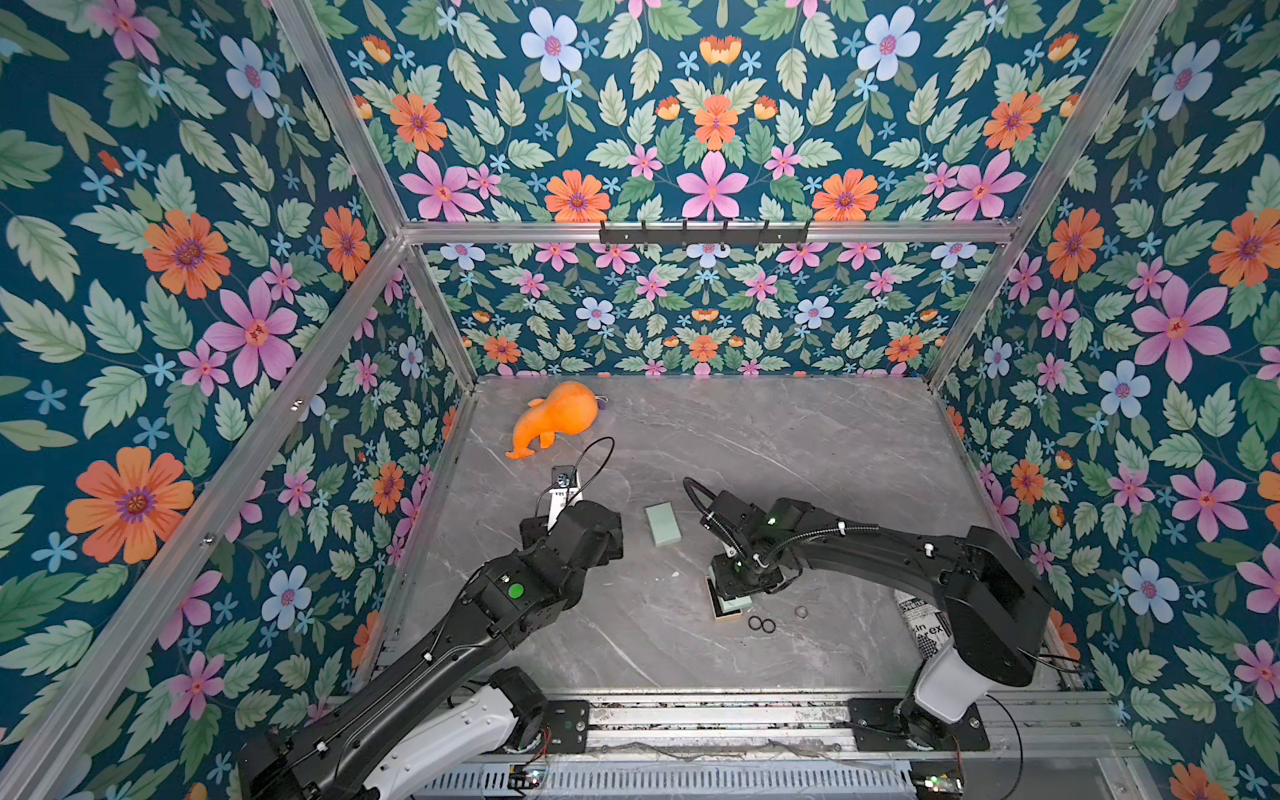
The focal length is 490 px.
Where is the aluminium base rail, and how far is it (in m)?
(737, 723), 0.766 m
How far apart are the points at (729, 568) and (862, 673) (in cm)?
29.7
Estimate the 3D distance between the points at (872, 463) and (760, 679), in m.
0.517
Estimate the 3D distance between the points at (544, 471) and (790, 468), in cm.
53.5
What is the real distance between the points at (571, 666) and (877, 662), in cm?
51.1
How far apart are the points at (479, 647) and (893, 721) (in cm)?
63.9
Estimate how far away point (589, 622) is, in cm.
86.1
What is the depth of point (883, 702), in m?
0.766
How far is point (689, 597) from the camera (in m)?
0.884
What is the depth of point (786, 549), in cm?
59.0
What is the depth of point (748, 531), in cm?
66.5
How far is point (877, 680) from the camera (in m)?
0.801
